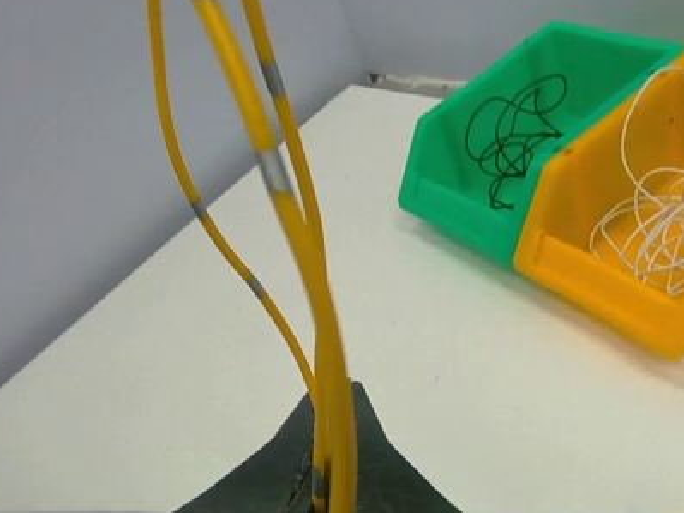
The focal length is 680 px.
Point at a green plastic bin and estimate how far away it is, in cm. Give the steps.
Position in the image: (482, 148)
Edges: (438, 225), (596, 29)
Span in pixels = sqrt((596 - 438)^2 + (225 - 29)^2) = 252 px
True span ≈ 18.2 cm
Distance from the camera = focal length * true span / span in pixels = 680 * 18.2 / 252 = 49.1 cm
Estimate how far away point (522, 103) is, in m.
0.52
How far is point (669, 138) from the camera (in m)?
0.44
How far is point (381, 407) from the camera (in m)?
0.42
